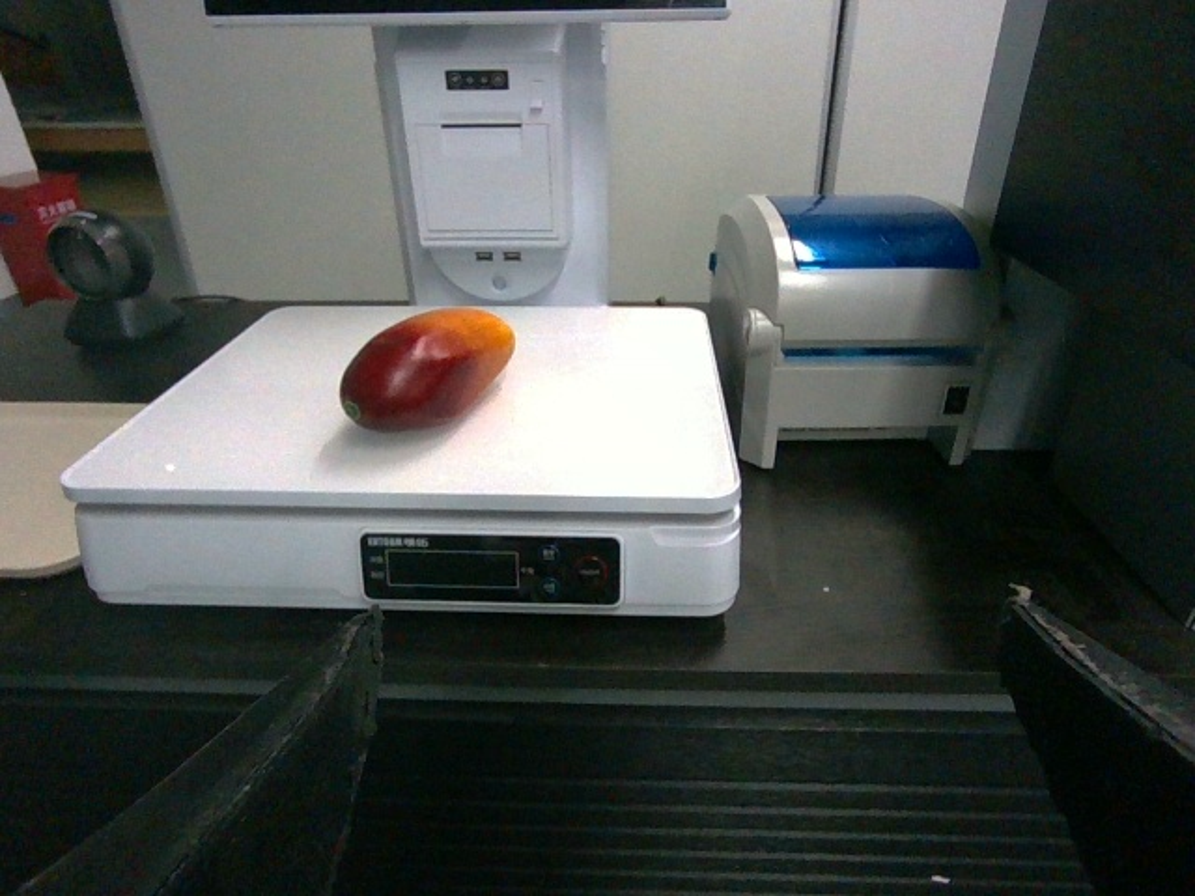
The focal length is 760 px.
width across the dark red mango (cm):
6.3
